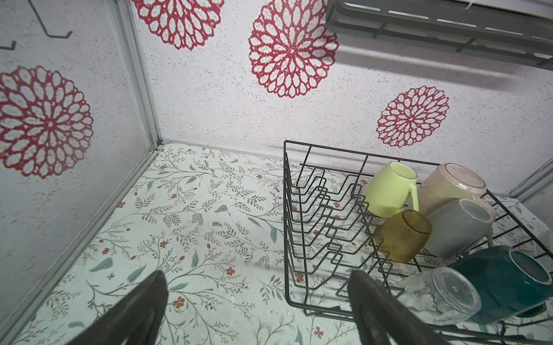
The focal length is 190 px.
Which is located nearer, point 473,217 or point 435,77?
point 473,217

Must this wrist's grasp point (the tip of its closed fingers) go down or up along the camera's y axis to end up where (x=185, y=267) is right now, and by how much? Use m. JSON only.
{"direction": "down", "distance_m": 0.111}

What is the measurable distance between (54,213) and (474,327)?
0.776m

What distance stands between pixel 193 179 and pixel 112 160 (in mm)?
204

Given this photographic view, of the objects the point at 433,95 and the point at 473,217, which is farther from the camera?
the point at 433,95

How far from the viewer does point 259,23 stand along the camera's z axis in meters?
0.432

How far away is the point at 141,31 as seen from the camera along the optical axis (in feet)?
1.510

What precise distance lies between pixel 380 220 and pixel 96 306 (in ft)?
1.893

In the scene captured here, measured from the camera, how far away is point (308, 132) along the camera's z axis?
58.6 centimetres

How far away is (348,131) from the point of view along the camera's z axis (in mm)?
576

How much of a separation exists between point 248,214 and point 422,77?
20.67 inches

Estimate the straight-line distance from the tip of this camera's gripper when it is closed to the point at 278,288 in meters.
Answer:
0.287

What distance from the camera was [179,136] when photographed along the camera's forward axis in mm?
631

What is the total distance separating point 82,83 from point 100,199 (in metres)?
0.241

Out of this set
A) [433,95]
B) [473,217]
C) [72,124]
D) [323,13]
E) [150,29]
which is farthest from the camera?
[433,95]

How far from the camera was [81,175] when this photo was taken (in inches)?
16.00

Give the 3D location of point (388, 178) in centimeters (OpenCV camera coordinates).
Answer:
(27.3, 1.5, 41.0)

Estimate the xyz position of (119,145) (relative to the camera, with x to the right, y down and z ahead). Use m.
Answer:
(-0.363, -0.063, 0.504)

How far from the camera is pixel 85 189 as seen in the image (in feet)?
1.372

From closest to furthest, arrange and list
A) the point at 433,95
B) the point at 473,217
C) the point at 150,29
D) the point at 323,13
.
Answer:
the point at 473,217
the point at 323,13
the point at 150,29
the point at 433,95

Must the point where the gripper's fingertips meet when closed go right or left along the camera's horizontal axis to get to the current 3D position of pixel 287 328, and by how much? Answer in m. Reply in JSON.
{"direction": "right", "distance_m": 0.043}

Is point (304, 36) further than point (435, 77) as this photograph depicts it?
No

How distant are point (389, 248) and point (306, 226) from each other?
0.534 feet

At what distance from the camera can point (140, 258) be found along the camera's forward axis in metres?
0.349

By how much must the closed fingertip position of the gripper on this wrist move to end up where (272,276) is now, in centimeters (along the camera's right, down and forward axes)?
(2.3, 13.0, 26.0)

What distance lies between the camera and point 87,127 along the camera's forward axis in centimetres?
40.5

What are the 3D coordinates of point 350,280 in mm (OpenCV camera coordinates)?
(42, 48, 91)
